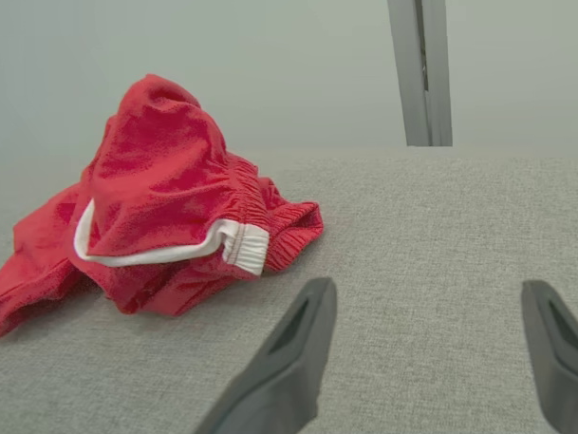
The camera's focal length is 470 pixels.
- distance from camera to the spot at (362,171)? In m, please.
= 0.396
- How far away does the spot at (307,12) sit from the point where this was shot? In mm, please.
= 706
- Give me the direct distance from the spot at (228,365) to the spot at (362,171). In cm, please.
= 21.2
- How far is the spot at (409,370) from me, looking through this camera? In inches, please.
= 8.0
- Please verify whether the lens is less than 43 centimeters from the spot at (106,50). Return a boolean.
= false
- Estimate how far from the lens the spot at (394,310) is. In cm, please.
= 23.7
